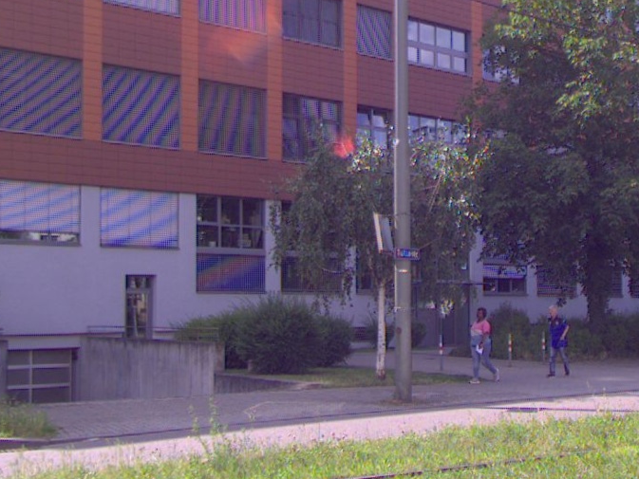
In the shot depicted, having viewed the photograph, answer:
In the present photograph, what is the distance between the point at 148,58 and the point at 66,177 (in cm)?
524

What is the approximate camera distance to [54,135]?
110ft

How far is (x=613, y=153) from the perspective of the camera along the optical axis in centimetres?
2855

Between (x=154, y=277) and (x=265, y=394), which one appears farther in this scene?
(x=154, y=277)

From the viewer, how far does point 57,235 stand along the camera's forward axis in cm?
3373

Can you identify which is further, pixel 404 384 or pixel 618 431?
pixel 404 384

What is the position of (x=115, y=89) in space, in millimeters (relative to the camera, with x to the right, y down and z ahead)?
(-7146, -5154, 34975)

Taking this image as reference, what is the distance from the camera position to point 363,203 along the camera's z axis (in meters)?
20.4

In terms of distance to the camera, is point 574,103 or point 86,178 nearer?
point 574,103

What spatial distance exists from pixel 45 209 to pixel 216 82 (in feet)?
26.3

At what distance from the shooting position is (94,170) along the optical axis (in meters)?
34.2

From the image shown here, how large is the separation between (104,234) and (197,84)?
21.9ft

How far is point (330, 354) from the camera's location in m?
26.2

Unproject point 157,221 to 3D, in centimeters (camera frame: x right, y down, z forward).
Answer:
(-584, -62, 3552)

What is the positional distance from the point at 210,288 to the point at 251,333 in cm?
1334

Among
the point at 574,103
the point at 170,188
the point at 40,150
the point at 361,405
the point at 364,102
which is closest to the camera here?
the point at 361,405

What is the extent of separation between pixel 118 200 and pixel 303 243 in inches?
648

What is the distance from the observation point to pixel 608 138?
27.9 metres

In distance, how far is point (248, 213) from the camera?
134ft

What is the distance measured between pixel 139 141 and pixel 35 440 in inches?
918

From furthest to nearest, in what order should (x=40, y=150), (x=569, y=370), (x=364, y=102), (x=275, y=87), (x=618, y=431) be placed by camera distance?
(x=364, y=102) → (x=275, y=87) → (x=40, y=150) → (x=569, y=370) → (x=618, y=431)

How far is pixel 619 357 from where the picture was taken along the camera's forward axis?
87.3 feet

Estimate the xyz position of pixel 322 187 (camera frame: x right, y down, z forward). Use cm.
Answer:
(12, -109, 2052)
